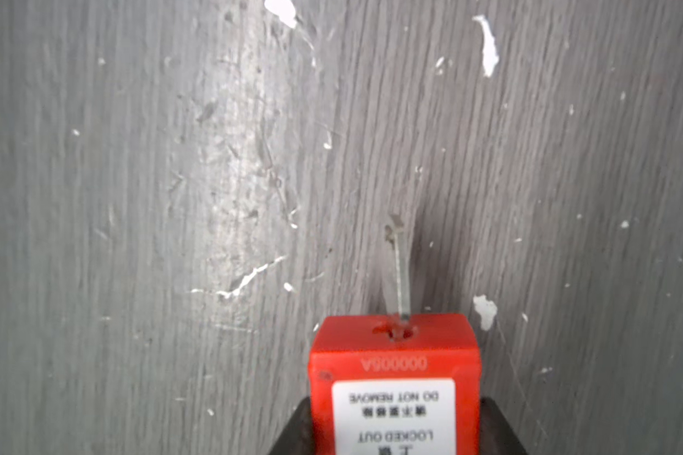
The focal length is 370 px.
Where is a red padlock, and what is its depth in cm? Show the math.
Pixel: (395, 443)
Endpoints: (308, 375), (480, 375)
Apparent size = 480 - 308 = 172 px
Real size ≈ 3.8 cm
Depth = focal length * real size / apparent size = 370 * 3.8 / 172 = 8.2 cm
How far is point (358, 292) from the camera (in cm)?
11.8
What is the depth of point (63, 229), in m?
0.117
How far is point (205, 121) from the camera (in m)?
0.112
